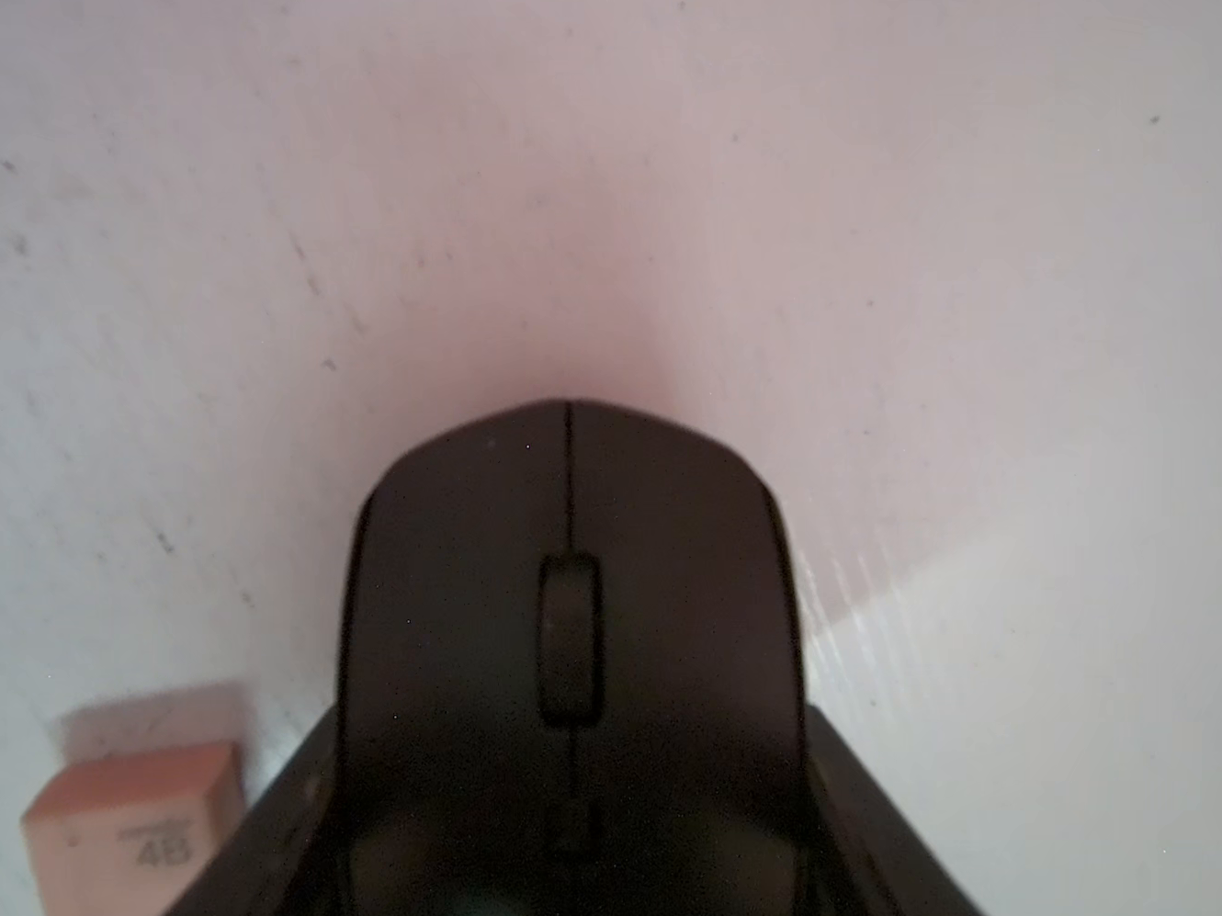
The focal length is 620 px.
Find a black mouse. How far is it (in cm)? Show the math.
Position in the image: (665, 706)
Endpoints: (339, 672), (801, 672)
Apparent span = 801 - 339 = 462 px
Real span ≈ 5.5 cm
Depth = focal length · real span / apparent span = 620 · 5.5 / 462 = 7.4 cm
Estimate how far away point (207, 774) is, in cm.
9.6
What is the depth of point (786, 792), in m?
0.071
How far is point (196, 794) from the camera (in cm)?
9.5
